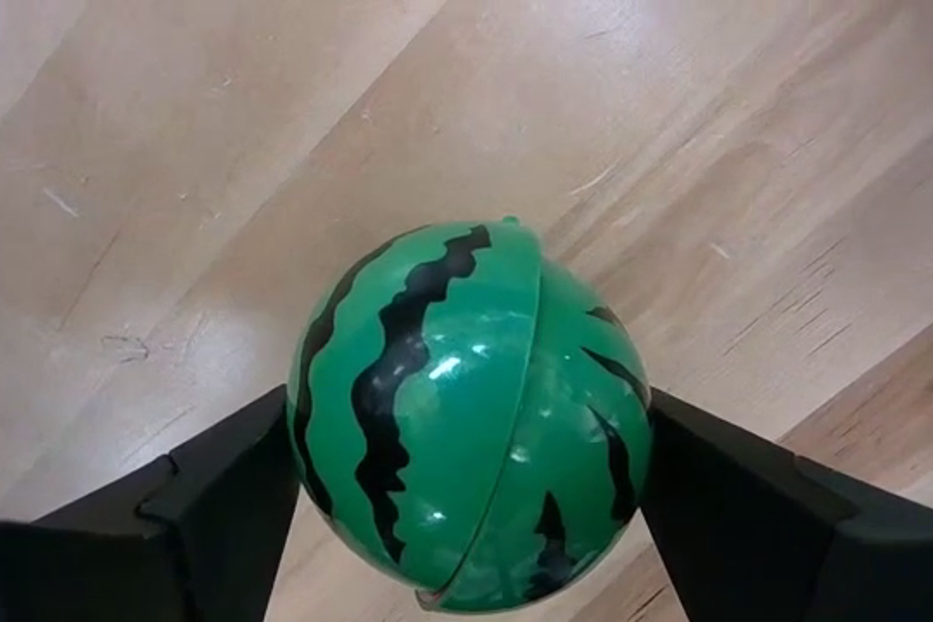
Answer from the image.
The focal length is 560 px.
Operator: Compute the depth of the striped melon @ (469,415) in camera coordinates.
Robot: 7.3 cm
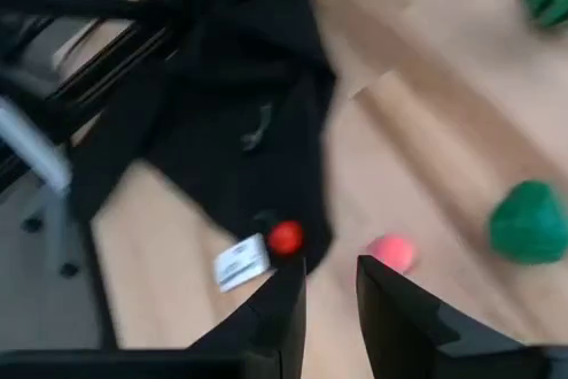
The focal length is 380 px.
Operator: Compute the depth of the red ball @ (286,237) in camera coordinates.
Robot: 31.1 cm
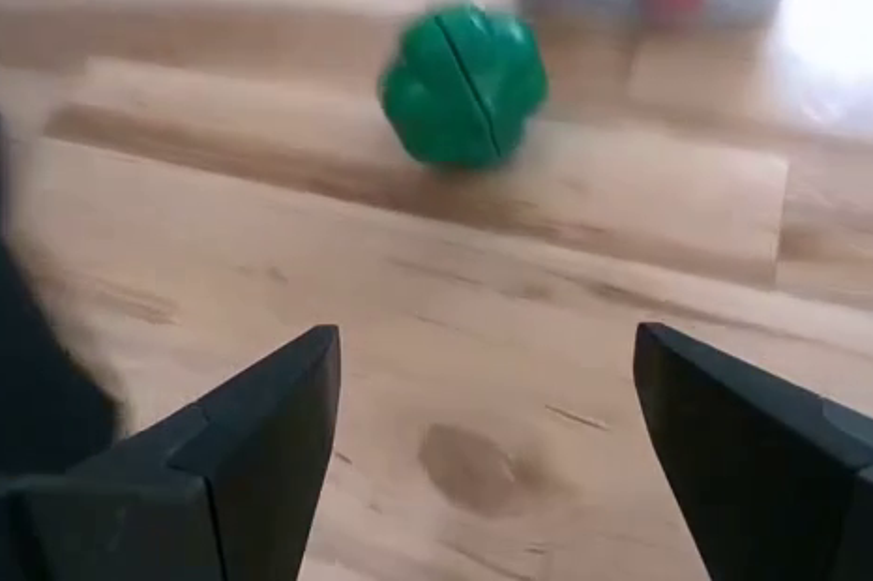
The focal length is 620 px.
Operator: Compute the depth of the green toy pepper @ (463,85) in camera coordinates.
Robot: 16.4 cm
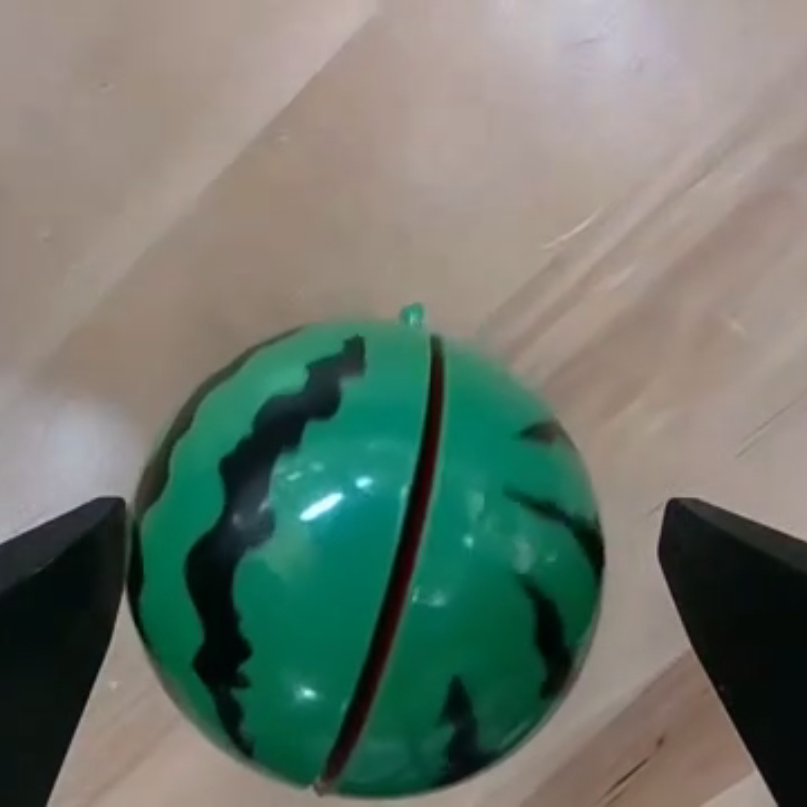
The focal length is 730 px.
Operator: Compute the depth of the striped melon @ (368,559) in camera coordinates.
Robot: 8.4 cm
